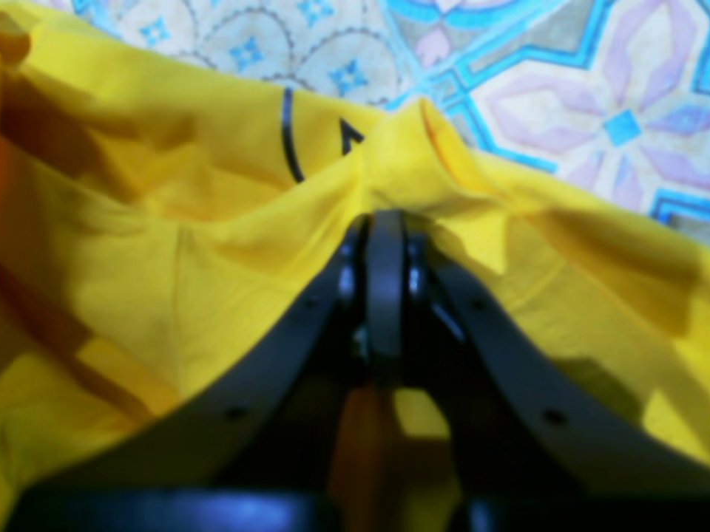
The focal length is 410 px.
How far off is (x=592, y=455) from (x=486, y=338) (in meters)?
0.025

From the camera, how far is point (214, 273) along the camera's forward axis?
13.0 cm

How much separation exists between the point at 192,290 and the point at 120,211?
38 mm

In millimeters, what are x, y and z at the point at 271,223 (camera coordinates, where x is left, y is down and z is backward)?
(25, -13, -125)

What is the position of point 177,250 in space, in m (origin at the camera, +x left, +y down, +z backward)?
(0.055, -0.005, -0.133)

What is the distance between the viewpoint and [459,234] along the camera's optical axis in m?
0.108

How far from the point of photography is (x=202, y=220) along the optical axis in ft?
0.438

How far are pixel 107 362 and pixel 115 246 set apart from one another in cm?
3.8

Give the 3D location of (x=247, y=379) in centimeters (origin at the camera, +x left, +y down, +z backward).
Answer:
(1.7, 1.8, -6.5)

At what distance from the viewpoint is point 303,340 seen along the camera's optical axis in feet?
0.237

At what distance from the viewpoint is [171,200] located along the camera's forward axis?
13.7 centimetres

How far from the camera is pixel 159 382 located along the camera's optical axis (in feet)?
0.441

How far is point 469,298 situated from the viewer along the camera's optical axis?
0.263 feet

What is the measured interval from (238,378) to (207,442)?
0.013 metres

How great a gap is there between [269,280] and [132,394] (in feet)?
0.195

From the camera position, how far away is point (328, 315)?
0.257 ft

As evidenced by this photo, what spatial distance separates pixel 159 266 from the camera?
5.26 inches

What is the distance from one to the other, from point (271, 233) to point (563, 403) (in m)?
0.093
